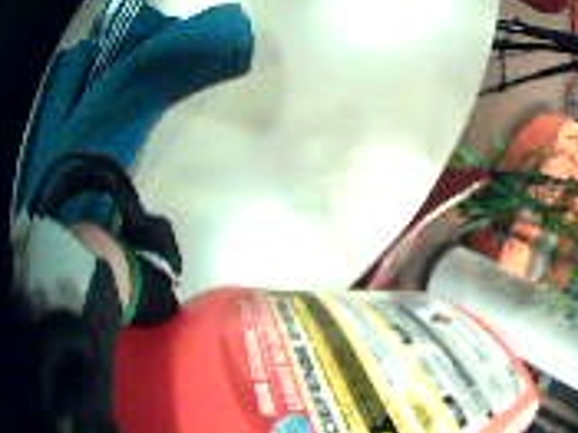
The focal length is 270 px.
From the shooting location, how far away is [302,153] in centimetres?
27.7

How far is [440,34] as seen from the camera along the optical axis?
262 millimetres

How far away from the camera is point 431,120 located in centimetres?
30.8

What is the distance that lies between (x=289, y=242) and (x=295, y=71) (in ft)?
0.580

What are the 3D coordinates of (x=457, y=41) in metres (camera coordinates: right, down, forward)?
(0.192, -0.248, 0.270)

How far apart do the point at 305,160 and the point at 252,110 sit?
2.96 inches

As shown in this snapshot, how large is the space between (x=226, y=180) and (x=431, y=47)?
0.917 feet

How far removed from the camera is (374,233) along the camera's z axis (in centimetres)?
34.6

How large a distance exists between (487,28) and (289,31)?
1.012 ft

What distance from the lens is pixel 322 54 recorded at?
244 millimetres

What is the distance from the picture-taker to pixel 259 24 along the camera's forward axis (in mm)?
218

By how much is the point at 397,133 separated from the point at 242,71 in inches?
7.72

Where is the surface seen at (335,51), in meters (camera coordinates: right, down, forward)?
(0.028, -0.164, 0.245)

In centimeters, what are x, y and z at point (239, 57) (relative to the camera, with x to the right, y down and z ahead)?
(-5.3, -11.8, 19.7)

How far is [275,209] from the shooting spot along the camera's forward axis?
0.291 m

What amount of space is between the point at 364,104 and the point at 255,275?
8.72 inches

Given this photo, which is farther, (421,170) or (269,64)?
(421,170)

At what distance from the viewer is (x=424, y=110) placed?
0.299 m

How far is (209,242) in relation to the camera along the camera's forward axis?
0.917 feet

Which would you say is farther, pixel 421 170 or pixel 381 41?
pixel 421 170

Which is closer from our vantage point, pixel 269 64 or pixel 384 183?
pixel 269 64
